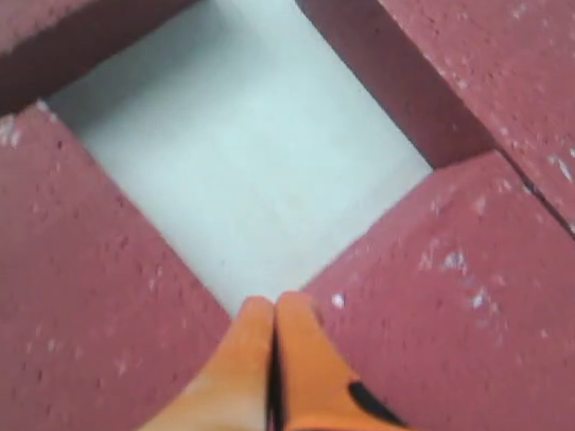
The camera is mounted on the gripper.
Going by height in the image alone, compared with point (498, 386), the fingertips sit higher.
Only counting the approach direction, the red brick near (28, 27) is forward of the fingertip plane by 0.080 m.
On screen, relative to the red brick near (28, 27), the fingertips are lower.
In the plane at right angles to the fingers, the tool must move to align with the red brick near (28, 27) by 0.081 m left and 0.063 m up.
